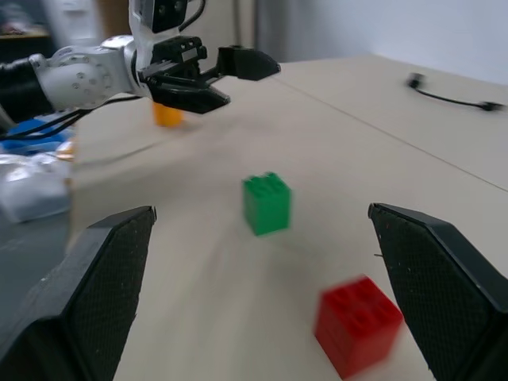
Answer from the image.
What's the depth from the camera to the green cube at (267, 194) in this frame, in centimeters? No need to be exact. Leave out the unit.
25

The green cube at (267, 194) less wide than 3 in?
yes

